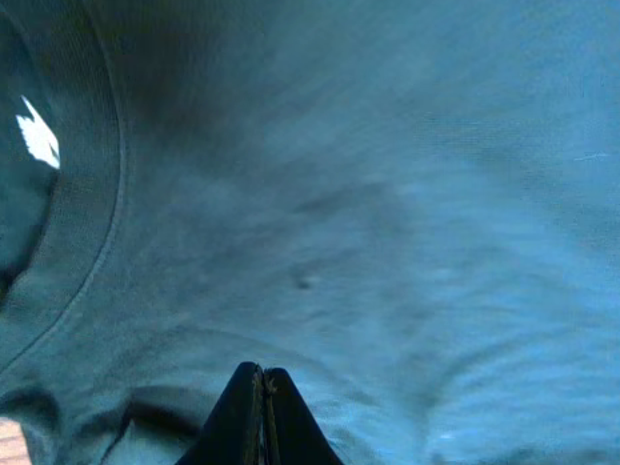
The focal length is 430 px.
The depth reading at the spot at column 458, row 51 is 13 cm.
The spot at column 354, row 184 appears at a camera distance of 14 cm.
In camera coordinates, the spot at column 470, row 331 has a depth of 18 cm.
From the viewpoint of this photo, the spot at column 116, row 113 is 11 cm away.
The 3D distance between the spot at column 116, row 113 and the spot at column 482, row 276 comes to 14 cm.
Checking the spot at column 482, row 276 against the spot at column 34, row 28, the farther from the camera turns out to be the spot at column 482, row 276.
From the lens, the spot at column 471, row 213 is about 15 cm away.
